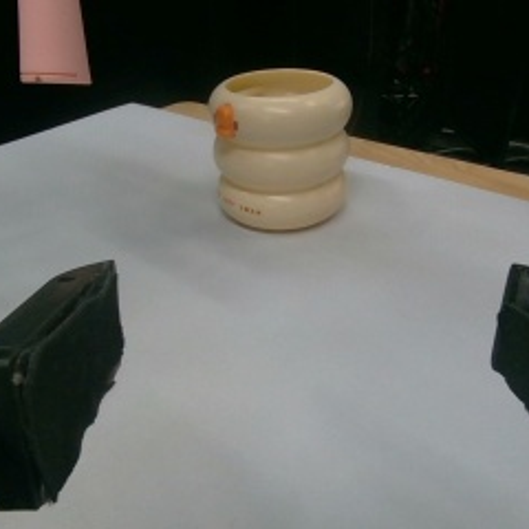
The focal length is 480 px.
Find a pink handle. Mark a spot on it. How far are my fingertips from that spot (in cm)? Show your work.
Where the fingertips would meet: pixel (296, 300), depth ≈ 11.2 cm
Pink handle: pixel (54, 54), depth ≈ 21.5 cm
Forward = object depth - fingertip depth = 21.5 - 11.2 = 10.3 cm
Right of the fingertips ≈ -10.1 cm
Down from the fingertips ≈ -10.4 cm
Straight-line distance = √(forward² + right² + down²) = √(10.3² + (-10.1)² + (-10.4)²) = 17.8 cm
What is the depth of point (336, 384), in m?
0.241
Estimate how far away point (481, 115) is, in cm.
169.6
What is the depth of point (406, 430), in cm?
21.7
